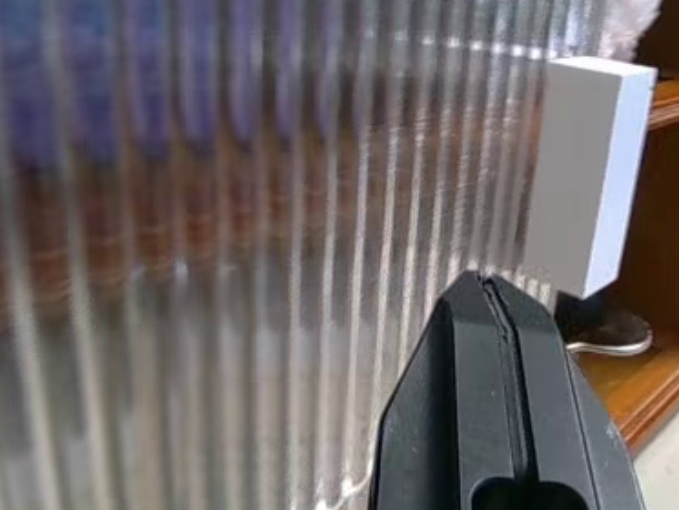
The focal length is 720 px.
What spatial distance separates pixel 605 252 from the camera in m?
0.19

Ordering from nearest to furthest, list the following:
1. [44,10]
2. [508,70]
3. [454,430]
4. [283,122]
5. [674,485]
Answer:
[454,430], [44,10], [283,122], [508,70], [674,485]

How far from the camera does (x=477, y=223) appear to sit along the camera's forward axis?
178 mm

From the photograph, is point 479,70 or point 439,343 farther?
point 479,70

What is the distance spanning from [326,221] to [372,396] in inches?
1.98

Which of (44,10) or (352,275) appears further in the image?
(352,275)

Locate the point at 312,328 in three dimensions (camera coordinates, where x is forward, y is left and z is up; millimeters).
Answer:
(148, 5, -15)

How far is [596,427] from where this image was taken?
0.241ft

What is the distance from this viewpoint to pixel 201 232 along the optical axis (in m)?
0.12

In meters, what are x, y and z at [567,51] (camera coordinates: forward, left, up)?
(0.181, -0.060, 0.054)

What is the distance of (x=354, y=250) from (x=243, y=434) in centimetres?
4.2

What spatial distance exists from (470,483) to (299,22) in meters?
0.08

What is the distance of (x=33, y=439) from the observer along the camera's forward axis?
113mm

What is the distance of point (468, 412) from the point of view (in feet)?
0.24

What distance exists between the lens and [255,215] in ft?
0.42

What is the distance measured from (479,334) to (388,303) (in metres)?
0.08

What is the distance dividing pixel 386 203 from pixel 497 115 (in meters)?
0.04

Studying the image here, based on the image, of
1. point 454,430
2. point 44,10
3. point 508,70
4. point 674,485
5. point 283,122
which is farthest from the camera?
point 674,485

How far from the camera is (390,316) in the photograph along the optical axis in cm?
16.5

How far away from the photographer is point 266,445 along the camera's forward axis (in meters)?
0.15

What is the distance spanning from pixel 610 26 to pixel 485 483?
0.806ft

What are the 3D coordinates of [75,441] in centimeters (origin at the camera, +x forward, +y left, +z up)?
(11.8, 4.1, -2.9)
